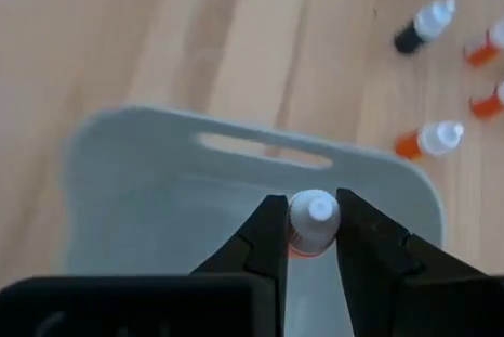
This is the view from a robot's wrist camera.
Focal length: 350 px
Cropping in from just one edge, from which edge, top or bottom, would the small white-capped bottle at 502,38 survive longer than the white cap at 441,134? -> bottom
After a pan to centre the white cap at 441,134 that stops halfway, on which side of centre does the white cap at 441,134 remain, right or left? -> right
A puck slides from the small white-capped bottle at 502,38 horizontally toward the right border of the image. Will it go over the image's central vertical line? -> no
